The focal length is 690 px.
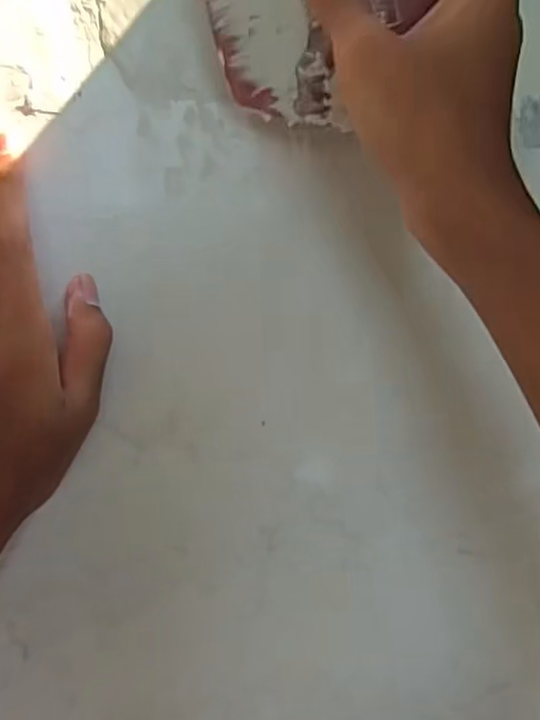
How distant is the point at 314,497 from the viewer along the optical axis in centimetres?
37.1

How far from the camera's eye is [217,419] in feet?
1.14

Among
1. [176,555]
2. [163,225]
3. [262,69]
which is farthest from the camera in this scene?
[176,555]

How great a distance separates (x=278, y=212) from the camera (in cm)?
33.5

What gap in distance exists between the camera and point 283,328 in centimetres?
34.8

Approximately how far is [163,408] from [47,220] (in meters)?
0.10

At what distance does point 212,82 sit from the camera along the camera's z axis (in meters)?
0.31

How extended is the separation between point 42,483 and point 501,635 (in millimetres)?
294

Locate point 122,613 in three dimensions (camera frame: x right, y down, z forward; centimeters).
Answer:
(-7.4, 12.6, 35.2)

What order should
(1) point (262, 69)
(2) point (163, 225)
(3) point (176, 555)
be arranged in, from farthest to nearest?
(3) point (176, 555)
(2) point (163, 225)
(1) point (262, 69)

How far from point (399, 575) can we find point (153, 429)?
6.60 inches

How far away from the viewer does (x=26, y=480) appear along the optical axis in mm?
290

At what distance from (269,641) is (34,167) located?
27.1 cm

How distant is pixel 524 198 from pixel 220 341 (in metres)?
0.16

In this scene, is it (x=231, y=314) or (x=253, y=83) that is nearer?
(x=253, y=83)

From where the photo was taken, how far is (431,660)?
0.41 metres

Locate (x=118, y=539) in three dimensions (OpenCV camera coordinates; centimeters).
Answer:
(-7.4, 8.7, 34.4)

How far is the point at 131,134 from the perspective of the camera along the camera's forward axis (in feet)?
1.00

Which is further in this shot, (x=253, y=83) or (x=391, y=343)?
(x=391, y=343)

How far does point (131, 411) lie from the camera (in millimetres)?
332

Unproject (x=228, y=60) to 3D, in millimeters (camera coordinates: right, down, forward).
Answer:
(-18, -128, 290)

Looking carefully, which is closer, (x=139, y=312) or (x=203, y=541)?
(x=139, y=312)

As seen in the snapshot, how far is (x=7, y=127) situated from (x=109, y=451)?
0.15 meters
